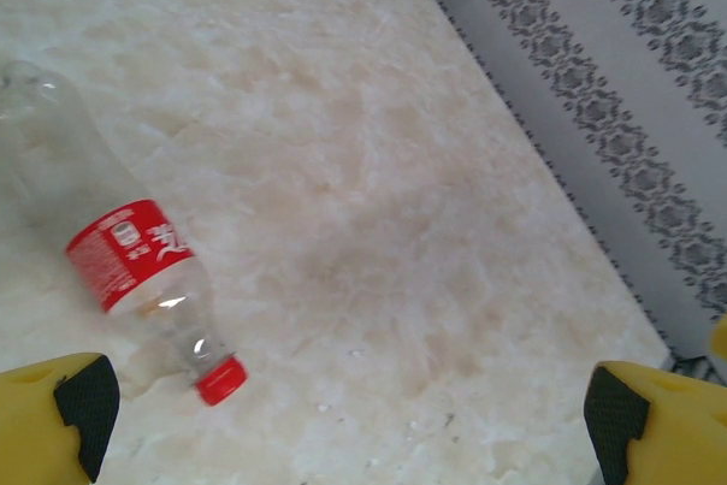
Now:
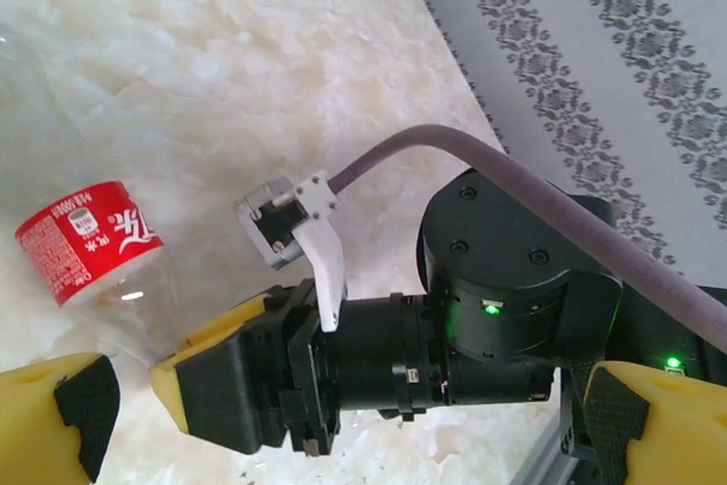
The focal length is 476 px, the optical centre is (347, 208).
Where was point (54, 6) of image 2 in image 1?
[120, 64]
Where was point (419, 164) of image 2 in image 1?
[459, 182]
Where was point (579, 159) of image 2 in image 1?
[626, 168]
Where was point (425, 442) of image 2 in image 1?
[482, 457]
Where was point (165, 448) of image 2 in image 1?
[229, 457]
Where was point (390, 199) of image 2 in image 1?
[432, 218]
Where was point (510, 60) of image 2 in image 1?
[545, 77]
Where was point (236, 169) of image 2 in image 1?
[283, 196]
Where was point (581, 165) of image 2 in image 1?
[629, 174]
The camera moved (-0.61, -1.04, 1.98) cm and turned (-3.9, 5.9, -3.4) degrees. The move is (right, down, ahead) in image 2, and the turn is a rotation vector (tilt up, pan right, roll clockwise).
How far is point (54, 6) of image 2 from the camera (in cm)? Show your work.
Same point in image 1: (120, 64)
Lens distortion: small
Without the rotation = (120, 64) rotated by (3.9, -5.9, 3.4) degrees = (61, 2)
Parallax in x = 61 - 54 = 7 px, too small to triangulate
Estimated depth: about 34.1 cm
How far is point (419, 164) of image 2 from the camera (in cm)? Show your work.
Same point in image 1: (459, 182)
Lens distortion: small
Without the rotation = (459, 182) rotated by (3.9, -5.9, 3.4) degrees = (411, 155)
Parallax in y = 155 - 164 = -9 px, too small to triangulate
Estimated depth: about 54.1 cm
